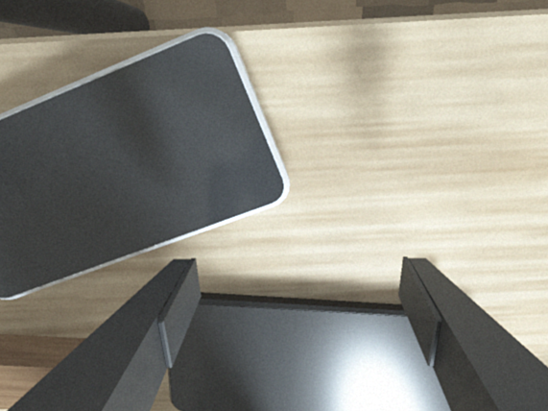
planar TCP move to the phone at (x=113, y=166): 7.3 centimeters left; 3.4 centimeters up.
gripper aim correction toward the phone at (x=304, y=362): 0.3 centimeters right; 6.5 centimeters down.
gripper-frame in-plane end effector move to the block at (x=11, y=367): 13.0 centimeters left; 5.6 centimeters down.
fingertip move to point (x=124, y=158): 6.8 centimeters left; 3.7 centimeters up; 2.4 centimeters forward.
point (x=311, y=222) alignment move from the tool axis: 0.5 centimeters right; 0.6 centimeters up.
